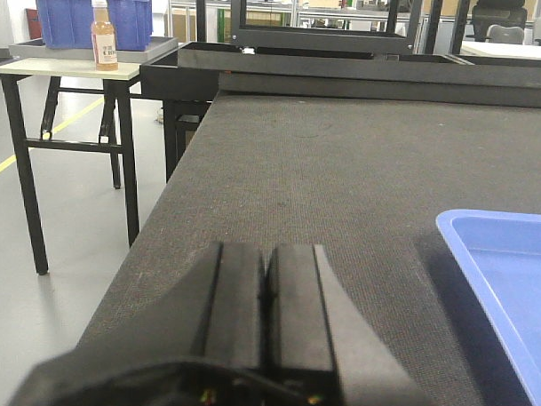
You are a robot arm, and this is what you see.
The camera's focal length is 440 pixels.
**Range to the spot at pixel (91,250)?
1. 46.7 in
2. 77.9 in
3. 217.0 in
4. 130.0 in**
2.

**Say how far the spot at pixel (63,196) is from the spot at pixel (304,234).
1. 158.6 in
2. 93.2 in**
2.

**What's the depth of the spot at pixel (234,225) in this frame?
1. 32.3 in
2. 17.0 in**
2.

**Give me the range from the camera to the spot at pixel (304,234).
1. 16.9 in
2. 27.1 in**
1.

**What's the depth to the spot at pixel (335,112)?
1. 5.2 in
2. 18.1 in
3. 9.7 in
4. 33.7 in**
4.

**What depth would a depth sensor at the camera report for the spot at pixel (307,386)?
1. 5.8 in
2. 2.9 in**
2.

